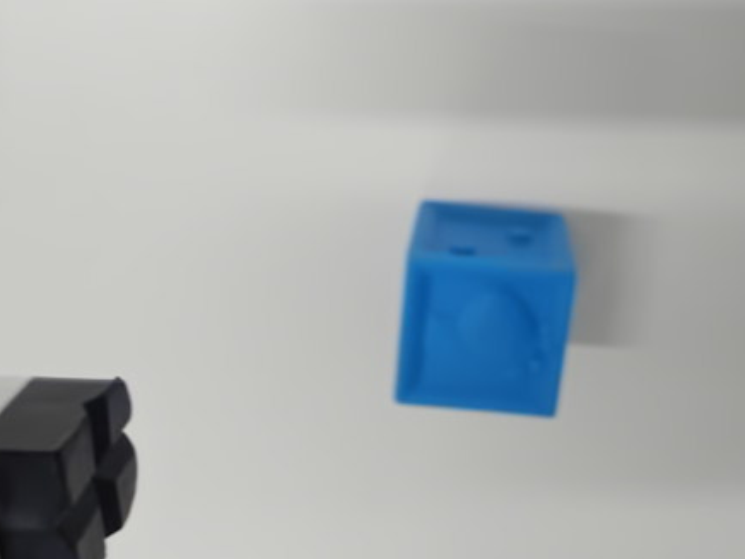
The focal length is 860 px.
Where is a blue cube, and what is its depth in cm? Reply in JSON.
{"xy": [489, 294], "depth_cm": 27.0}
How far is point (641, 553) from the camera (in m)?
0.36
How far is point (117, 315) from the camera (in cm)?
32.7
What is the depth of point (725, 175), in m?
0.31
